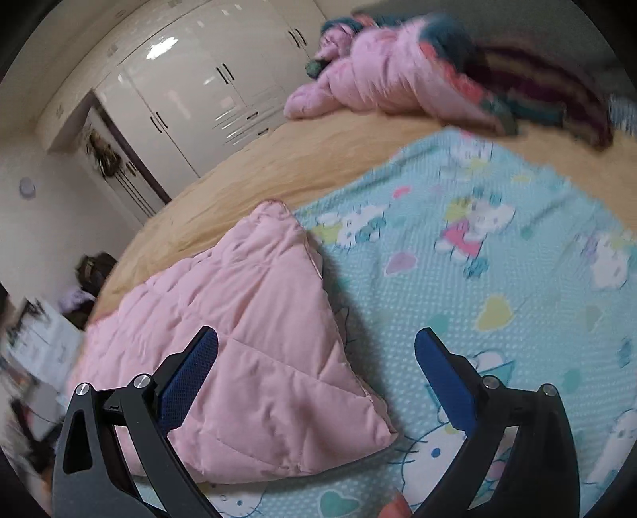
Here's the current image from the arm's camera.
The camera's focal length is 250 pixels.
Distance of pixel column 138, row 265 from the lens, in millimeters?

About 760mm.

nearer the camera? pixel column 440, row 188 or pixel column 256, row 281

Closer: pixel column 256, row 281

Compute the depth difference, pixel column 484, row 256 minus pixel column 334, row 429. (Unit: millimeters)

74mm, approximately.

